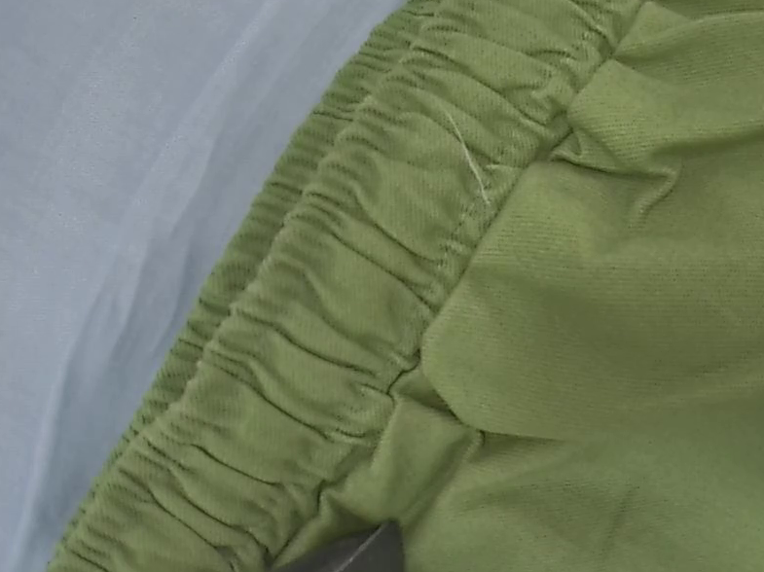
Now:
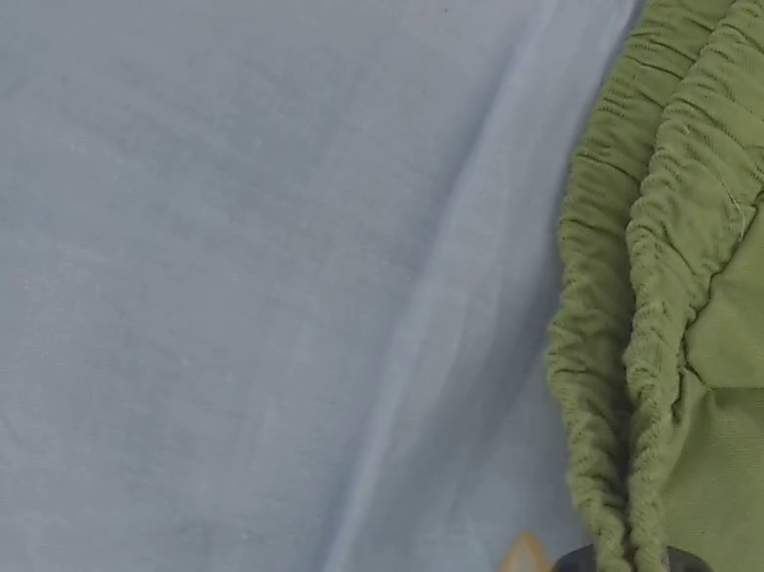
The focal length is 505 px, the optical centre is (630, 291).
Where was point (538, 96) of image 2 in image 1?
[280, 44]
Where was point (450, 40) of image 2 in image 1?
[189, 2]
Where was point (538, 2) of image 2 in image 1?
out of view
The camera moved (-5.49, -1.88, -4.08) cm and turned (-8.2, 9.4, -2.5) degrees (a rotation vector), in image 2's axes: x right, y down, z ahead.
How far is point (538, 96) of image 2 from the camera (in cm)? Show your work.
Same point in image 1: (280, 44)
Lens distortion: too large to triangulate
Estimated depth ~ 9.8 cm
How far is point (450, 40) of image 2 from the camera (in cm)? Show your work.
Same point in image 1: (189, 2)
Lens distortion: too large to triangulate
Estimated depth ~ 8.5 cm
